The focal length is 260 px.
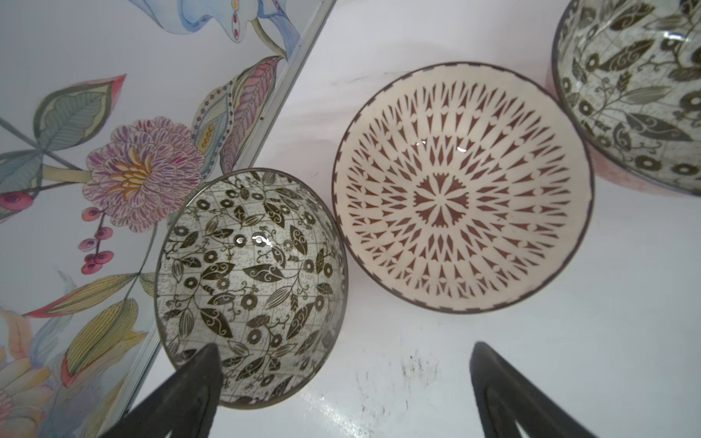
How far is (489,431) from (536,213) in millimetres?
94

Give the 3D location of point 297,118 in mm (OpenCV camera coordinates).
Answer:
(-44, -78, 213)

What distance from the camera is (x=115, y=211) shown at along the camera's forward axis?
20.4 centimetres

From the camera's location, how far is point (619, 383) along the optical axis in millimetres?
144

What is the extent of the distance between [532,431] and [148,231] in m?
0.285

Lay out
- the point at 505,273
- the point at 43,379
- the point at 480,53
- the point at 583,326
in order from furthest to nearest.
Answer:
the point at 43,379 > the point at 480,53 > the point at 583,326 > the point at 505,273

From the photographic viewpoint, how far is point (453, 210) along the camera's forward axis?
0.533ft

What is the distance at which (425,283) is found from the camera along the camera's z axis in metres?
0.134

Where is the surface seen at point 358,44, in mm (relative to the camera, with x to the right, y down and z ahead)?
(6, -134, 209)

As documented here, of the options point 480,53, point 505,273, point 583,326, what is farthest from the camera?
point 480,53

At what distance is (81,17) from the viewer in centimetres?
14.8

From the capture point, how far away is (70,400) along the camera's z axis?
0.233 metres

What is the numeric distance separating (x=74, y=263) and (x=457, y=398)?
11.14 inches

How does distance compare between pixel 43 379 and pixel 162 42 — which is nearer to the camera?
pixel 162 42

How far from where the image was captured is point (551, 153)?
125 millimetres

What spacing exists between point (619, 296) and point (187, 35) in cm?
33.4

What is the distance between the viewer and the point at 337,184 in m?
0.137

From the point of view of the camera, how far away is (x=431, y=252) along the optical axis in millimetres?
156

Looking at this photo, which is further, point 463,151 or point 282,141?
point 282,141

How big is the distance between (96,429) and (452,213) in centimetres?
37.8

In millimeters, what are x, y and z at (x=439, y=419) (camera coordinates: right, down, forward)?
(53, 112, 160)

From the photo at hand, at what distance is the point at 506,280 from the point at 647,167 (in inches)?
4.11

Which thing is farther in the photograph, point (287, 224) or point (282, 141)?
point (282, 141)
